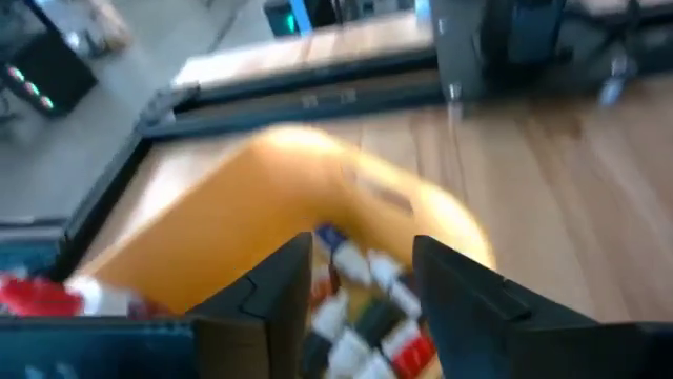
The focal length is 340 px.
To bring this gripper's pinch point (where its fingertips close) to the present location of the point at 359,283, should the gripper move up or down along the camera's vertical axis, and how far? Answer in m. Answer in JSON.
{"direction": "down", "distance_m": 0.030}

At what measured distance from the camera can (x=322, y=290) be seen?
7.22 inches

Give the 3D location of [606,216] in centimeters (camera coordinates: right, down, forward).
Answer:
(14.7, 1.3, 18.5)

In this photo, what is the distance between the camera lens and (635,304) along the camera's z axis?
156 millimetres

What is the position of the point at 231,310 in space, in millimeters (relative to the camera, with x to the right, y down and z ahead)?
(-19, 21, 60)

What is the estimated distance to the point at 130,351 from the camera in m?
0.035

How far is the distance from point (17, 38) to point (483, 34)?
11.636 feet

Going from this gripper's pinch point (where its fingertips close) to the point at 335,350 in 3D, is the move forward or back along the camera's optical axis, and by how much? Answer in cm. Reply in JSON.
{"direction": "forward", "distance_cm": 5.0}

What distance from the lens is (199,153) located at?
327 mm

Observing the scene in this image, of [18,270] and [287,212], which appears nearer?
[287,212]

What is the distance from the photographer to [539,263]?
17.9 cm

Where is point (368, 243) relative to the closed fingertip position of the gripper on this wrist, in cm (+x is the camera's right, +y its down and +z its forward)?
(0.7, 1.0, 8.5)

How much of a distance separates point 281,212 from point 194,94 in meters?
0.233

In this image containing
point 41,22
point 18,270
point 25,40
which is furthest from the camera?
point 41,22

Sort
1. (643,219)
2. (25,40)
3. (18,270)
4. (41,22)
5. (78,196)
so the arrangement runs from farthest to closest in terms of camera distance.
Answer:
1. (41,22)
2. (25,40)
3. (78,196)
4. (18,270)
5. (643,219)

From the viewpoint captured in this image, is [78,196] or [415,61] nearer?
[415,61]

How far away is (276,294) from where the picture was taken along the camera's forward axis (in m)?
0.066

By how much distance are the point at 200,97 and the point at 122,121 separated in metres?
2.475

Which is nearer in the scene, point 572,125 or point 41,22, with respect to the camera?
point 572,125

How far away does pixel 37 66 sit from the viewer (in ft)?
8.113

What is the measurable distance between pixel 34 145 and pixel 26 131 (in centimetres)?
34.1

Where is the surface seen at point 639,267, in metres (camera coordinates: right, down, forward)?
(0.147, 0.037, 0.165)

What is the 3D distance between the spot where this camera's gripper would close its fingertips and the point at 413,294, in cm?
6.3

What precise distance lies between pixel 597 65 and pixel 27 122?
3.814 metres

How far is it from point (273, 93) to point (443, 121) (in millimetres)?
179

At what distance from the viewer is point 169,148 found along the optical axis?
0.345 meters

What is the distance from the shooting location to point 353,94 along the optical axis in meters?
0.309
